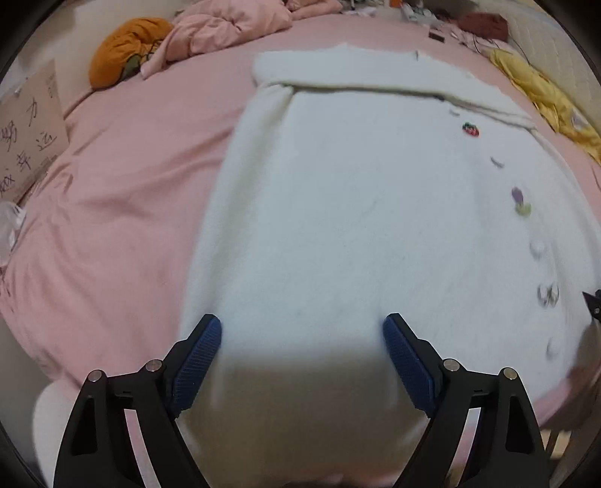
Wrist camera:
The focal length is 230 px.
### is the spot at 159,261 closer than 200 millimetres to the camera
Yep.

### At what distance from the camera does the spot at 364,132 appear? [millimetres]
174 millimetres.

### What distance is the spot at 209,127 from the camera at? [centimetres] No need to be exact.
19 centimetres.

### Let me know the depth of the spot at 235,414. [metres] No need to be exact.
0.10 metres.

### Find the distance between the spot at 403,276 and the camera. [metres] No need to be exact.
0.12 metres.

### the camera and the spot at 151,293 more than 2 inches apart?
Yep.

